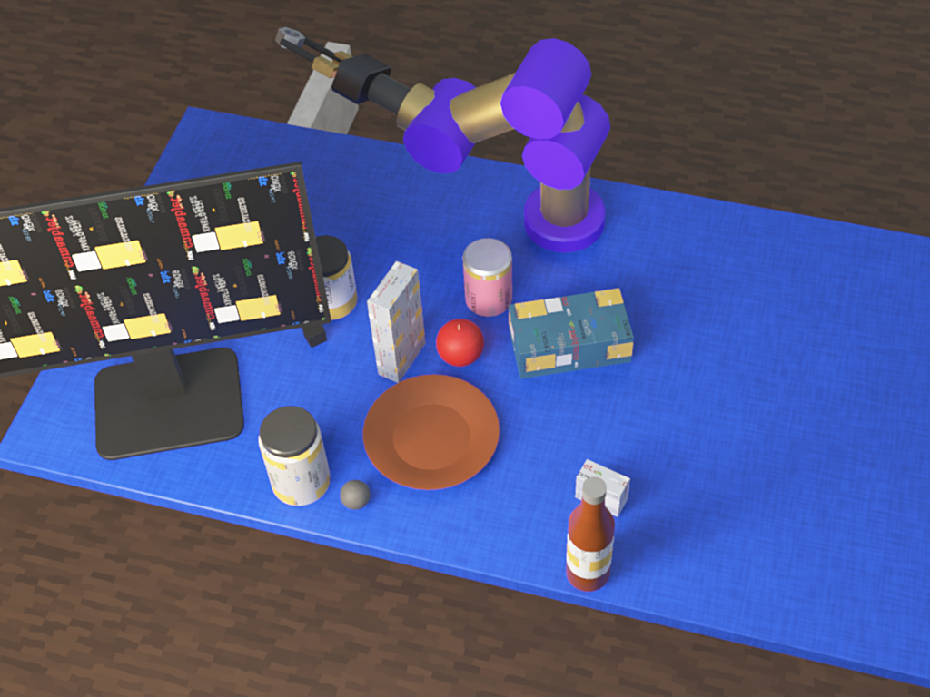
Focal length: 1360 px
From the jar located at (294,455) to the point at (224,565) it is 1.13 m.
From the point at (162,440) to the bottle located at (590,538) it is 0.68 m.
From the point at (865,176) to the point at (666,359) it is 1.64 m.
